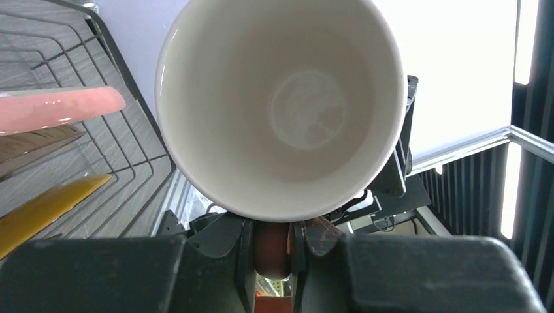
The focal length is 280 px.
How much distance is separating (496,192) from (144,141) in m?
2.541

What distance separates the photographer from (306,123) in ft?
0.445

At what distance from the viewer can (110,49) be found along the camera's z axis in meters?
0.598

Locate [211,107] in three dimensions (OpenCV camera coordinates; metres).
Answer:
(-0.026, -0.020, 0.115)

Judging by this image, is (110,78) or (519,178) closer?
(110,78)

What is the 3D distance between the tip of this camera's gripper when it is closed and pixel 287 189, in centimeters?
4.0

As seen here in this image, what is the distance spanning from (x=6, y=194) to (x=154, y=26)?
1.460 ft

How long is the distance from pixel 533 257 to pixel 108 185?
2749 millimetres

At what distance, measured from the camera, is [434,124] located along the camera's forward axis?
0.782 m

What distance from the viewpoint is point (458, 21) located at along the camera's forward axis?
2.130ft

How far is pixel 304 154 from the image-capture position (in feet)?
0.436

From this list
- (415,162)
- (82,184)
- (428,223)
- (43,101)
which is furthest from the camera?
(428,223)

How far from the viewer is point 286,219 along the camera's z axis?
0.094 metres

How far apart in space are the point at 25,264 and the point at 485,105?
3.143 ft

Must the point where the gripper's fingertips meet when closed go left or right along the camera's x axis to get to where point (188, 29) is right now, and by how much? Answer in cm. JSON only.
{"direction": "left", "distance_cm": 2.7}

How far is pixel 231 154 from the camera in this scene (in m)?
0.117

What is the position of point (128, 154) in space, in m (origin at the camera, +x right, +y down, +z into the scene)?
(-0.286, -0.004, 0.540)

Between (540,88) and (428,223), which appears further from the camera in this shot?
(428,223)

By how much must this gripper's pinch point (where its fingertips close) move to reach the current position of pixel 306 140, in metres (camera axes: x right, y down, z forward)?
(0.017, -0.026, -0.013)

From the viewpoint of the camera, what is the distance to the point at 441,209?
288.7 cm

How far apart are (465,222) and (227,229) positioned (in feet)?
10.125

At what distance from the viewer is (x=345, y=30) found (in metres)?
0.106

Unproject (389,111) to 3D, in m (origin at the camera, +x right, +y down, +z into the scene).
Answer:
(0.040, -0.016, 0.099)

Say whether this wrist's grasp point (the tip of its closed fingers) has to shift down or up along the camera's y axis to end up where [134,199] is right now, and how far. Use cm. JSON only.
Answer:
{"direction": "down", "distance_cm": 5.9}

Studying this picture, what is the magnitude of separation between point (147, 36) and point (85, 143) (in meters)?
0.300

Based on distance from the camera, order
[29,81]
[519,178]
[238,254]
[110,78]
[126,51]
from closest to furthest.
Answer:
[238,254] < [29,81] < [110,78] < [126,51] < [519,178]
